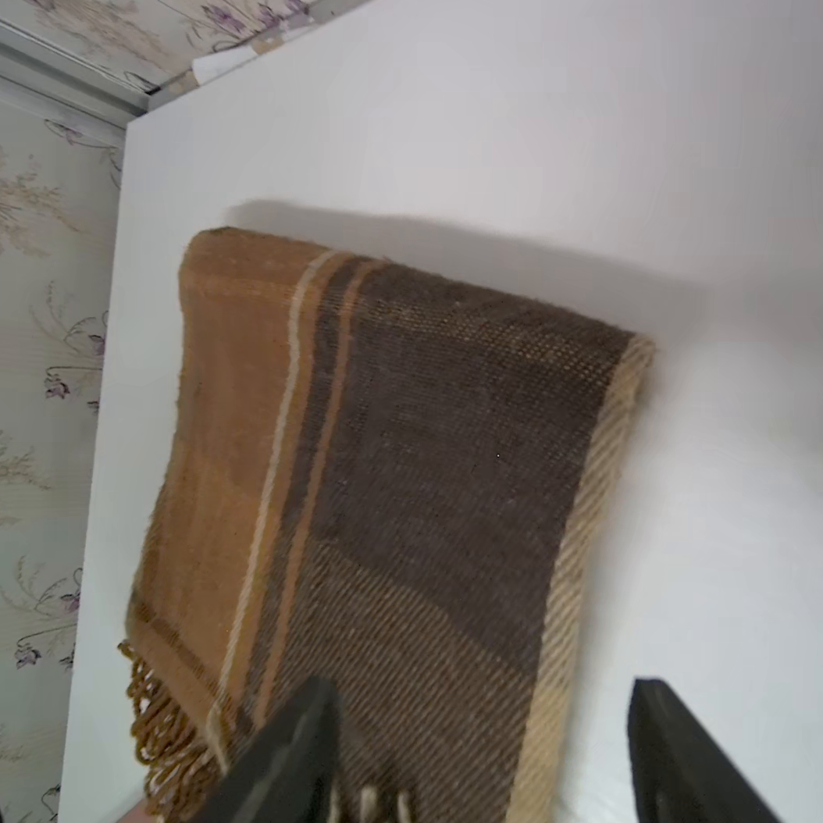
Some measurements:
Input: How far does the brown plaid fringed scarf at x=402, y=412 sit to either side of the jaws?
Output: Left by 24 mm.
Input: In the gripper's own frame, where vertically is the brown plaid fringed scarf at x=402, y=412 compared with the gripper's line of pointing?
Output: Up by 6 mm.
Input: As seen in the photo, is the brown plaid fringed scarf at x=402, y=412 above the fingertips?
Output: Yes.
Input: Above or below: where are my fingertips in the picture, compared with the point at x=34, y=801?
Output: Above.
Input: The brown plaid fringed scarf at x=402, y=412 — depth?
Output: Approximately 181 mm.
